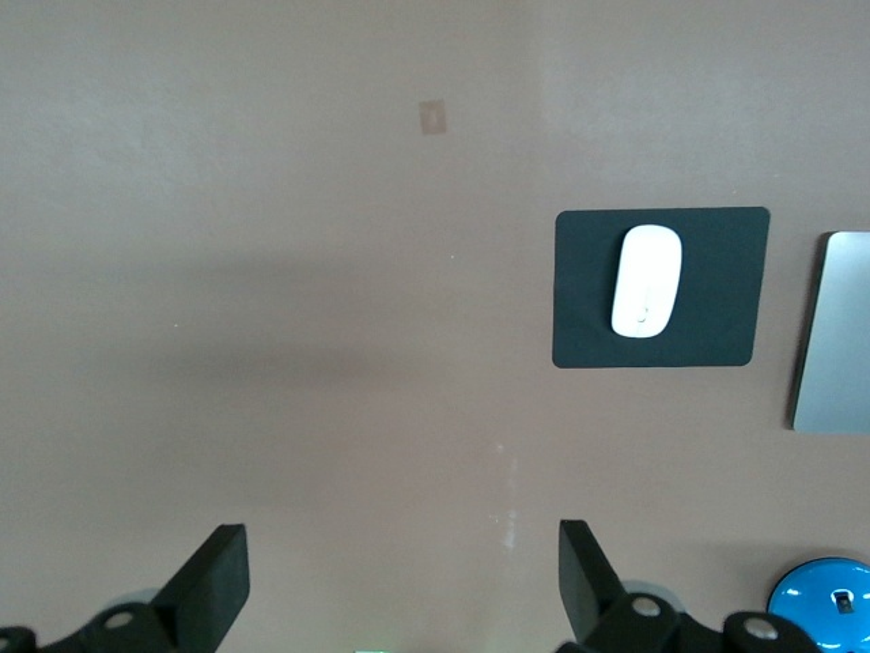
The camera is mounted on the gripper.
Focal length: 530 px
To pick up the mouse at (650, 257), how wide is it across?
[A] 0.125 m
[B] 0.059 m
[B]
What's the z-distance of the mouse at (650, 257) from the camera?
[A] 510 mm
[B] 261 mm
[A]
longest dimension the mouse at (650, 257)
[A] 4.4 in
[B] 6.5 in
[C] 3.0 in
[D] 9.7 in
[A]
